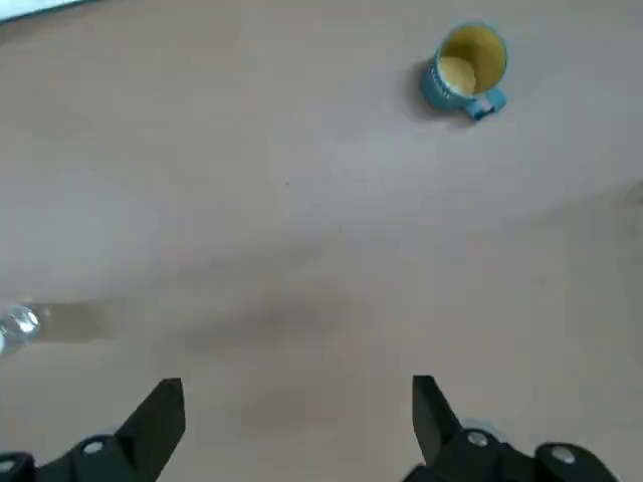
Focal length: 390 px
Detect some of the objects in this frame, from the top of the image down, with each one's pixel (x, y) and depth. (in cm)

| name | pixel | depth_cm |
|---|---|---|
| blue mug | [465, 72] | 51.5 |
| clear glass object | [19, 324] | 57.2 |

